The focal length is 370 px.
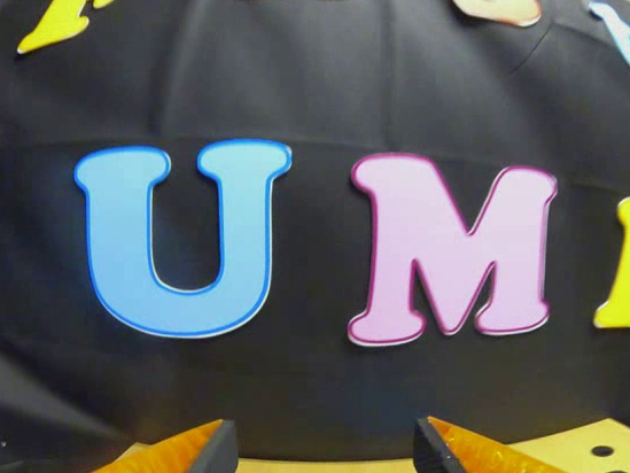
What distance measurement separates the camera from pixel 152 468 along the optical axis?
0.089 metres

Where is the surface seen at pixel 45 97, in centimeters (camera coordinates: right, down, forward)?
(-48.5, -29.3, 48.5)

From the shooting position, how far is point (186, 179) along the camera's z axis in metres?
0.498

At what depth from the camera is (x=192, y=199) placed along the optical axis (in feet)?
1.631

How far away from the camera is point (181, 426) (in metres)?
0.552

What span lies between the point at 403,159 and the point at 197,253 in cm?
32.6

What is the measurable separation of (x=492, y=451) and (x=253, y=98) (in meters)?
0.542

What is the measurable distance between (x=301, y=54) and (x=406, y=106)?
7.41 inches

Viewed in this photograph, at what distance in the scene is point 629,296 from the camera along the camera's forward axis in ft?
1.737

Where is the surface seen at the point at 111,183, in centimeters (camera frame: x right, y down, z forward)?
(-30.2, -9.4, 48.9)

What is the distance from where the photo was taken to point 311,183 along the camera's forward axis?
50.8cm

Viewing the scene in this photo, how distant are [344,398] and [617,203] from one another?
647mm

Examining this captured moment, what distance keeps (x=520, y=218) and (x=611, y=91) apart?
45.4 cm

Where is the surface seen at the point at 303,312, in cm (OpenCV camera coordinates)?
(-1.7, 11.9, 50.5)

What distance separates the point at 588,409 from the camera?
21.87 inches

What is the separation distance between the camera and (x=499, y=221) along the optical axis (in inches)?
20.44

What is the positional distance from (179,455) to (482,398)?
0.599 metres

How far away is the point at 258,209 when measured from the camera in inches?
19.71
